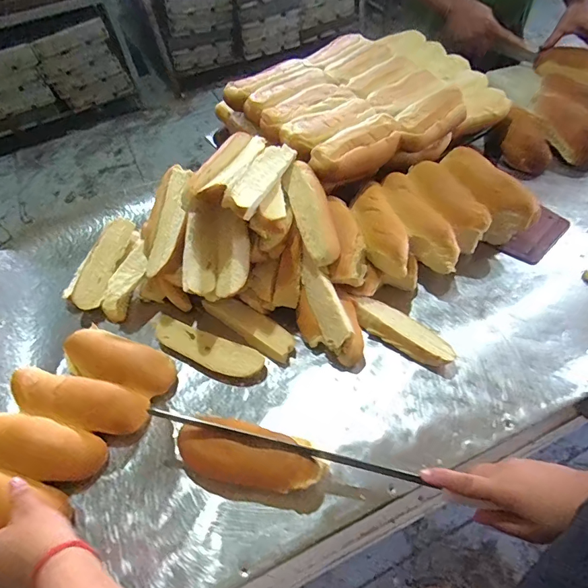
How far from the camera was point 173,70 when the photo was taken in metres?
2.484

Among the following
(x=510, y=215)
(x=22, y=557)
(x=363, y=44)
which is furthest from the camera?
(x=363, y=44)

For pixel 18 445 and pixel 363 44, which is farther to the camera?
pixel 363 44

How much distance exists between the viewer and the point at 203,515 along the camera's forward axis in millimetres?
422

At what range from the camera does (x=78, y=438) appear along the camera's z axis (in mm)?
458

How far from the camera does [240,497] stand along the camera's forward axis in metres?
0.429

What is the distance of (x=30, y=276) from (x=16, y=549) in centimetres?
40.2

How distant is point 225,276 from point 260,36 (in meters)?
2.385

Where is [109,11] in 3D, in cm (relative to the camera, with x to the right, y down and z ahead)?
(-98.2, -151.0, 220.3)

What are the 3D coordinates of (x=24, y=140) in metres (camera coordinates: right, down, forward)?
(-1.488, -0.845, 2.278)

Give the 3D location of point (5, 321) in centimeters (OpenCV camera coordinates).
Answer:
(-39.6, 3.8, 56.6)

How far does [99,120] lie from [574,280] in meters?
2.530

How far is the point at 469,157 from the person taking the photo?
1.977ft

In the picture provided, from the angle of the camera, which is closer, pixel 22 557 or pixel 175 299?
pixel 22 557

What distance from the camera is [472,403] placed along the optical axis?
480 mm

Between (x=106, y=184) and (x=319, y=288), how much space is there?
1.898 meters

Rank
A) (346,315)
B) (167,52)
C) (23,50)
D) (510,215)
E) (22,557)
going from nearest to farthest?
(22,557), (346,315), (510,215), (23,50), (167,52)

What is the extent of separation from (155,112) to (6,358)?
2.253 m

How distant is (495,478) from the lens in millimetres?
380

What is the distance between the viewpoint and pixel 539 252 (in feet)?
1.998

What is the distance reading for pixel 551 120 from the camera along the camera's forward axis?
68.2cm

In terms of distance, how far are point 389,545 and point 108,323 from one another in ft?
3.247

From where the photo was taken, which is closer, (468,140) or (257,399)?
(257,399)
